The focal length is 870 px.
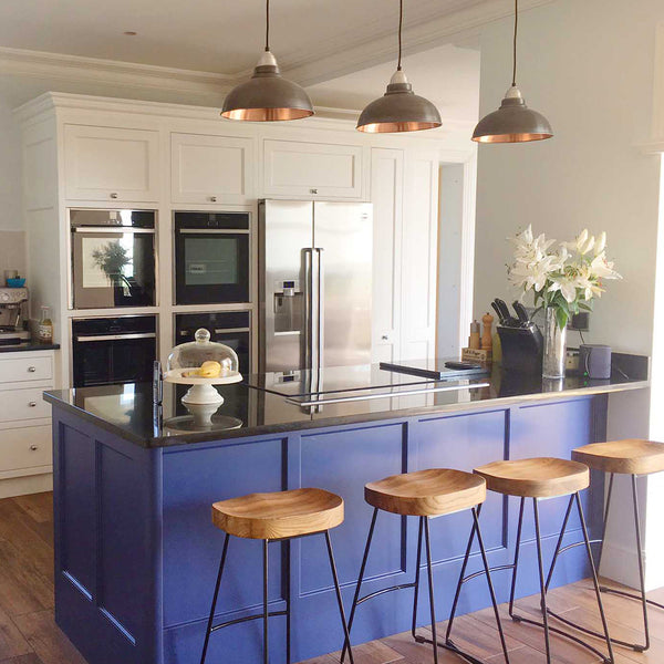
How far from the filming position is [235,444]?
2887 mm

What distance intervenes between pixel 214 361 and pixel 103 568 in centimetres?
81

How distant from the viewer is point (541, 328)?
4.28m

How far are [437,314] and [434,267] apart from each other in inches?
44.9

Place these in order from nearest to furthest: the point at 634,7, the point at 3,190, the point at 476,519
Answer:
1. the point at 476,519
2. the point at 634,7
3. the point at 3,190

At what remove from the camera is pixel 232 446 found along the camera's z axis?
2.89m

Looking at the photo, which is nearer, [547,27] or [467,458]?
[467,458]

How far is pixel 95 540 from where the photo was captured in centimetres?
304

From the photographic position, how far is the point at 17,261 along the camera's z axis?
562 cm

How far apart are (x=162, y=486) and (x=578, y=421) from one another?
1993 mm

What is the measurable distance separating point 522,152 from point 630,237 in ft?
2.52

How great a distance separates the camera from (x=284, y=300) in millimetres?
5680

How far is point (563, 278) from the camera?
372 centimetres

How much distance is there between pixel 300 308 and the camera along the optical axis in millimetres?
5715

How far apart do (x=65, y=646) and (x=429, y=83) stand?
430 cm

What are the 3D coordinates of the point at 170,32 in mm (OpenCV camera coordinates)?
(-919, -1708, 4941)

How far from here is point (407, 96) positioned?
3088mm

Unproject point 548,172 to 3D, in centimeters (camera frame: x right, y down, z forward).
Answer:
(104, -77, 418)

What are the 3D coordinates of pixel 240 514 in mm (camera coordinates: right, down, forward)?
(-268, 535, 2543)

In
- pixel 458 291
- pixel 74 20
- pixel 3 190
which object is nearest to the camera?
pixel 74 20

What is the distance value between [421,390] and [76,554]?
1450 mm

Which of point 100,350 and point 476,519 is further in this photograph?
point 100,350

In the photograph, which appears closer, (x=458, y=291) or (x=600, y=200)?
(x=600, y=200)
